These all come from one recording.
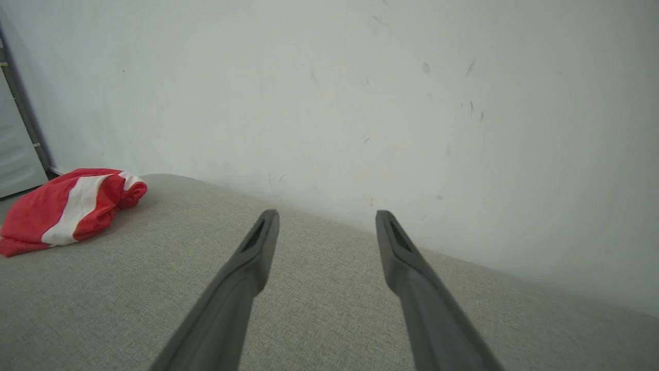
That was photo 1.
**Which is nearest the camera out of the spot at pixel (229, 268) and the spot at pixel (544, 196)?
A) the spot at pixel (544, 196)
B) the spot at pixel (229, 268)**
B) the spot at pixel (229, 268)

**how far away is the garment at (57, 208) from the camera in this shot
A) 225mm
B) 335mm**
B) 335mm

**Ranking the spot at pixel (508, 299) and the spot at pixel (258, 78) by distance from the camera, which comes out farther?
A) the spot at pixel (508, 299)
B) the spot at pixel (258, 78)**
B) the spot at pixel (258, 78)

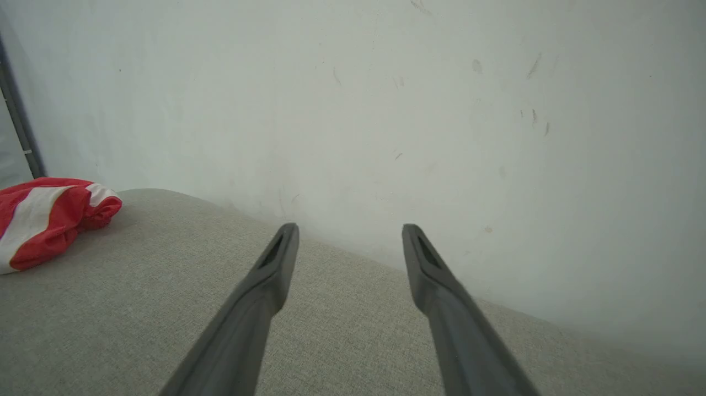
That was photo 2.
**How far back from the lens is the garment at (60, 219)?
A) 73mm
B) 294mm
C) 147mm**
B) 294mm

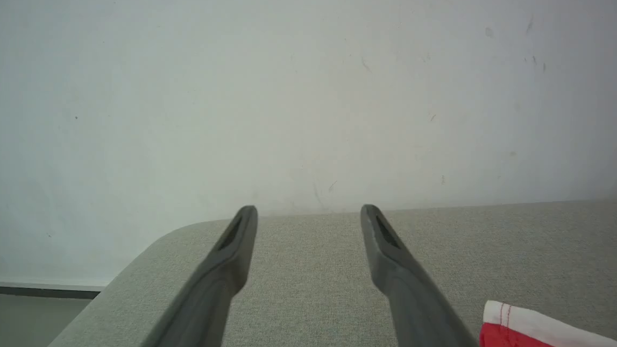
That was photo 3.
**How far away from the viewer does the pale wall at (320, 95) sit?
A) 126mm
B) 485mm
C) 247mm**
B) 485mm

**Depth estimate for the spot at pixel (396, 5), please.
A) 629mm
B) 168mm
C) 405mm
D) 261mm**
C) 405mm

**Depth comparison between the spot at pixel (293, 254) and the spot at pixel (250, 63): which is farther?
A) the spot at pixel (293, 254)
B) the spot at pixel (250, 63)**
B) the spot at pixel (250, 63)

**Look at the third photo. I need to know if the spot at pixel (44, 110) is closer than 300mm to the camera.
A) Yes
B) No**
B) No

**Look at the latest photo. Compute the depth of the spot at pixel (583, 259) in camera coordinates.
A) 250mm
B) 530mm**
A) 250mm

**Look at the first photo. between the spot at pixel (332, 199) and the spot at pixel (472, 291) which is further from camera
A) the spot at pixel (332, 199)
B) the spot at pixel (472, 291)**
A) the spot at pixel (332, 199)

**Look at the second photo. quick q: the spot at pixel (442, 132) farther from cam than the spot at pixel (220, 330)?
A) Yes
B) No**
A) Yes

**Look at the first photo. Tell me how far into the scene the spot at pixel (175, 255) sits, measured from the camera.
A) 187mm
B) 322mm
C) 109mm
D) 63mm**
B) 322mm

